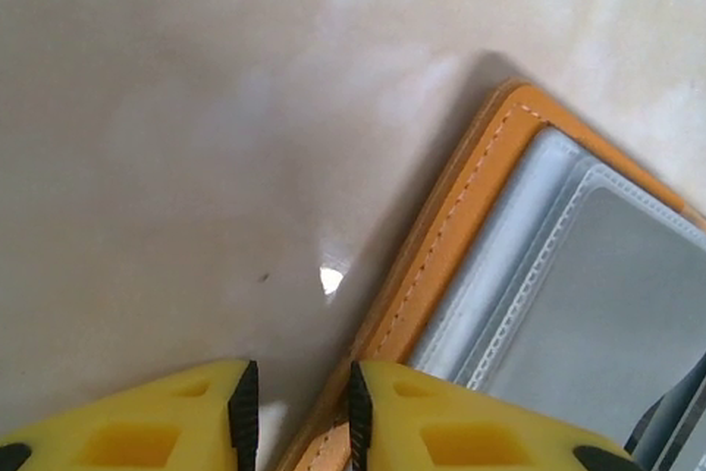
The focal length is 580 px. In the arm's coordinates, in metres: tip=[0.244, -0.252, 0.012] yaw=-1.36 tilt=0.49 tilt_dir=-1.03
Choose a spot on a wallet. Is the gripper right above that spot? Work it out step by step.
Wallet: pixel (455, 203)
Spot straight below the gripper: (298, 379)
Error right in the image ≈ 0.023 m
Error up in the image ≈ 0.030 m
Image right, in the arm's axes = (cos(yaw), sin(yaw)) = (cos(-1.36), sin(-1.36)) = (0.209, -0.978)
Image up, in the arm's axes = (-sin(yaw), cos(yaw)) = (0.978, 0.209)
Move = error right × image right + error up × image up = 0.023 × (0.209, -0.978) + 0.030 × (0.978, 0.209) = (0.034, -0.016) m
Goal = tip + move = (0.244, -0.252) + (0.034, -0.016) = (0.278, -0.268) m
Distance to move = √(0.034² + (-0.016)²) = 0.038 m
Lined up (within 0.02 m)? 0.038 ≥ 0.02, so no
